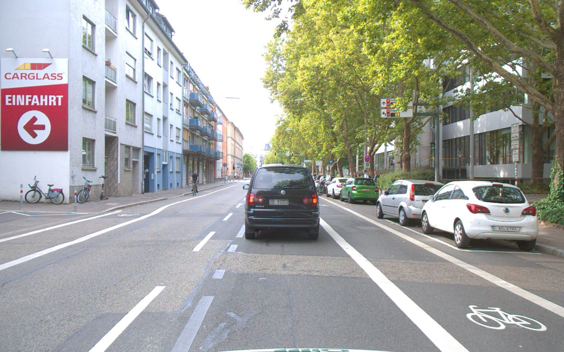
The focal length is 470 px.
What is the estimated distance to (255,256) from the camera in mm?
8724

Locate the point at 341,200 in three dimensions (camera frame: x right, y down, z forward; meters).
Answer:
(3.37, 1.60, 29.11)

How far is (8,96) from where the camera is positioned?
2156 centimetres

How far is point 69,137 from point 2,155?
309 centimetres

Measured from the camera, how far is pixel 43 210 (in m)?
18.6

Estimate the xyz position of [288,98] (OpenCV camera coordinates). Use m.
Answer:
(0.21, -7.17, 47.44)

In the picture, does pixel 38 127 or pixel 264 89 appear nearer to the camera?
pixel 38 127

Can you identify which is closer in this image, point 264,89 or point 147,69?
point 147,69

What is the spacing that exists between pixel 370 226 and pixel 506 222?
4.68m

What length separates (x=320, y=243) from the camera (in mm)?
10492

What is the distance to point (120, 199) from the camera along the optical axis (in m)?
26.0

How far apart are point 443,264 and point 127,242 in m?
6.57

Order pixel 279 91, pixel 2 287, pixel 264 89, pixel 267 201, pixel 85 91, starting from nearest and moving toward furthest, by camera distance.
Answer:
pixel 2 287 → pixel 267 201 → pixel 85 91 → pixel 279 91 → pixel 264 89

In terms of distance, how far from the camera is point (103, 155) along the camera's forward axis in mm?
25938

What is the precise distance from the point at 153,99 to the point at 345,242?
1162 inches

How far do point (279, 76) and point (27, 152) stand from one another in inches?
1293

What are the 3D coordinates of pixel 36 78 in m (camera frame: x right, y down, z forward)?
(-11.18, -4.05, 21.24)

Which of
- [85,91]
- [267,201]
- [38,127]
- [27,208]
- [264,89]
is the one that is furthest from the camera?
[264,89]

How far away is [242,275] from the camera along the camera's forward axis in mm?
7191

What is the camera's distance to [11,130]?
2157 centimetres

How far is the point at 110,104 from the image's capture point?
28.5 metres

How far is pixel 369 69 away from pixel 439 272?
75.8 ft

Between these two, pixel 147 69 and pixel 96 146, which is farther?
pixel 147 69
